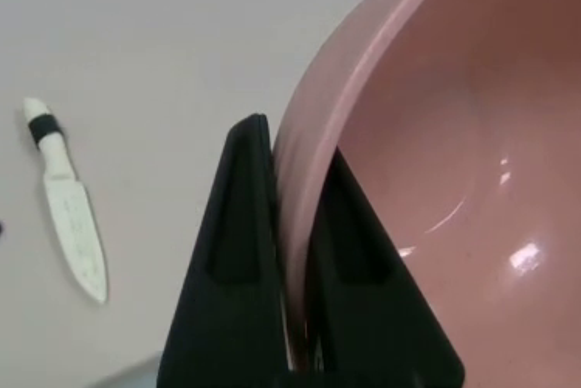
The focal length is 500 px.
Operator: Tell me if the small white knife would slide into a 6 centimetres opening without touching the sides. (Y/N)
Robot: Y
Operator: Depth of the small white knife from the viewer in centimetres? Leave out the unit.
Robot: 36.1
